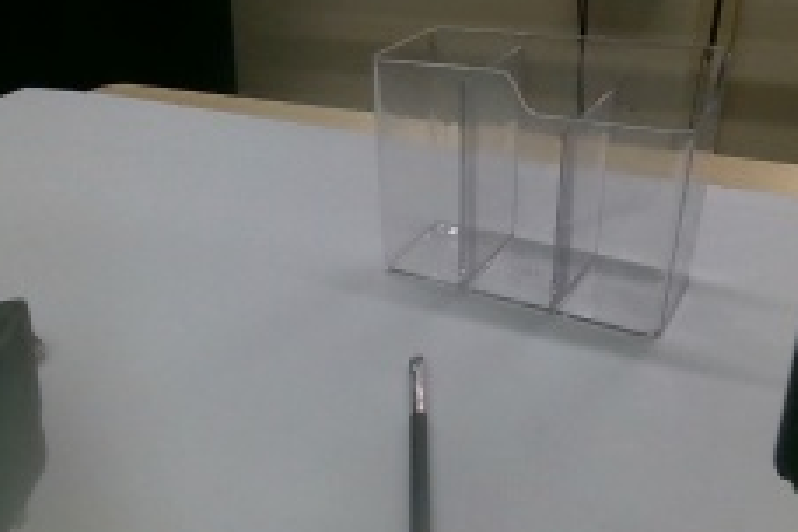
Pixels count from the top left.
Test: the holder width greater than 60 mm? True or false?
true
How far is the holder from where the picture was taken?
about 280 mm
